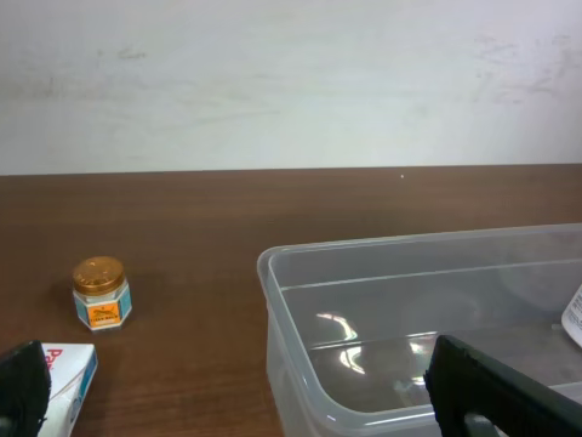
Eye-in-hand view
Question: The small jar — how wide is it in reality?
(a) 0.041 meters
(b) 0.074 meters
Answer: (a)

